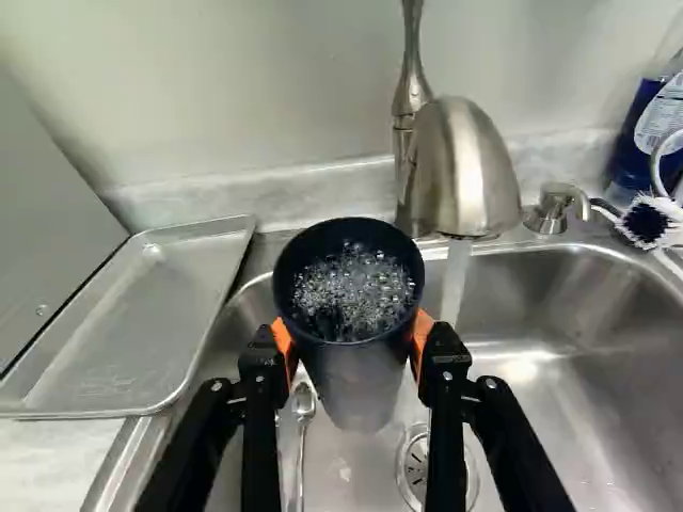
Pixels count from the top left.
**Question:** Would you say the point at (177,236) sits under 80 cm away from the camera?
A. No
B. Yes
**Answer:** B

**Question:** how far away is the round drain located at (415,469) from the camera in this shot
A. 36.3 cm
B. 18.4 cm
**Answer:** A

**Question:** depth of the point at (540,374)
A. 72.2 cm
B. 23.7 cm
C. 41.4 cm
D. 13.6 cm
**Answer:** C

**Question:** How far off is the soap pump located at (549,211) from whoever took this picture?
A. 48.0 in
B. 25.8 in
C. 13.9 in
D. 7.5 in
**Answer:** C

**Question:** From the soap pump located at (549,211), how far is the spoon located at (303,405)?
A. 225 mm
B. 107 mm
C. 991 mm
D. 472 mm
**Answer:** D

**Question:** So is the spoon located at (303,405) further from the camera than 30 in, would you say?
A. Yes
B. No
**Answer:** B

